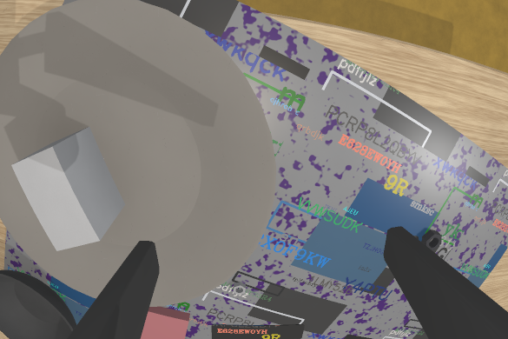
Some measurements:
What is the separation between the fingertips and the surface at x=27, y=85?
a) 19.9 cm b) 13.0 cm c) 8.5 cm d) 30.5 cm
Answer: a) 19.9 cm
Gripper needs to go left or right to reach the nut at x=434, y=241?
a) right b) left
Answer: a) right
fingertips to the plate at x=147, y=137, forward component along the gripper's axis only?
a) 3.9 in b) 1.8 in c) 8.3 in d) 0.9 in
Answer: a) 3.9 in
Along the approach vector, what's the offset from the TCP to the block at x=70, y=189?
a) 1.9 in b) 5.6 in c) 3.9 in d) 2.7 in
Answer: a) 1.9 in
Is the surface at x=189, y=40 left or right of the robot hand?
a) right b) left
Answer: b) left
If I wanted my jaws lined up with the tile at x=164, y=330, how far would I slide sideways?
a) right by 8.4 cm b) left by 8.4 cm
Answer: b) left by 8.4 cm
